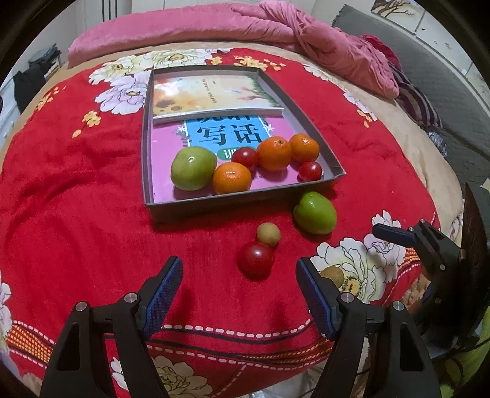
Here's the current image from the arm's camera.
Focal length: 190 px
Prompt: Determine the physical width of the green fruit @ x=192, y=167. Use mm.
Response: 39 mm

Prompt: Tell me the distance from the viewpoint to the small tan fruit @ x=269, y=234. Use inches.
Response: 7.0 in

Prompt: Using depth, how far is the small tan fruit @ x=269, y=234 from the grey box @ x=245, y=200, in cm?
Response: 4.0 cm

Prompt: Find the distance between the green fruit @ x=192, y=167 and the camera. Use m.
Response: 0.161 m

